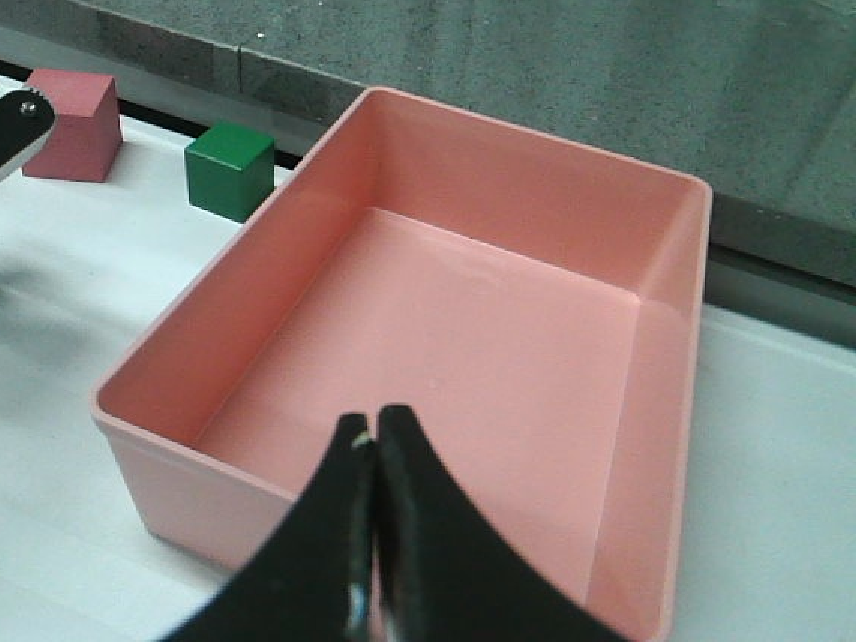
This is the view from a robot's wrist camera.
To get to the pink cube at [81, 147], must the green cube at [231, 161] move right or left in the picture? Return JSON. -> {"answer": "left"}
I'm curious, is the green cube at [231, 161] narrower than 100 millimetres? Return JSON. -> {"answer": true}
